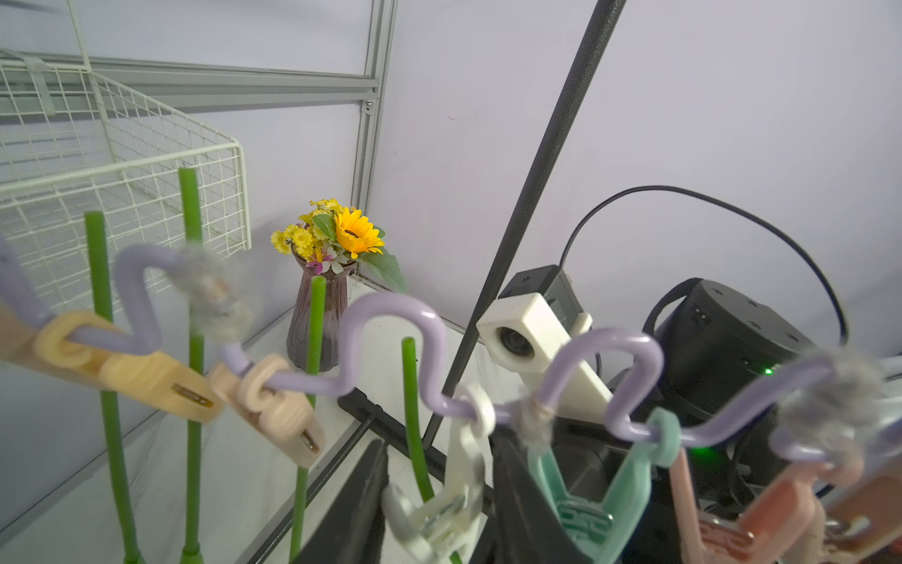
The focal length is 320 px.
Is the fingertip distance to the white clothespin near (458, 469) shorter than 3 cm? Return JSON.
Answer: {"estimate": true}
